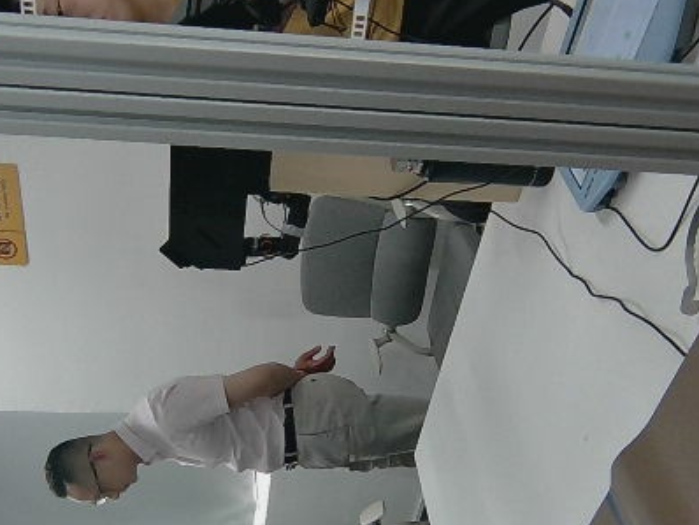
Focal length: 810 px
[request] distance camera pixel x=176, y=401
[reply] Approximately 2171 mm
[request] distance camera pixel x=571, y=139
[reply] Approximately 505 mm
[request] distance camera pixel x=627, y=6
[reply] Approximately 957 mm
[request] distance camera pixel x=480, y=499
[reply] Approximately 1402 mm
[request] distance camera pixel x=492, y=118
[reply] Approximately 493 mm
[request] distance camera pixel x=640, y=366
[reply] Approximately 942 mm
[request] Pixel x=281, y=92 — depth?
[reply] Approximately 461 mm
[request] How far would I have to move to get from pixel x=176, y=401 to pixel x=640, y=366 in a straight line?
[reply] Approximately 1489 mm
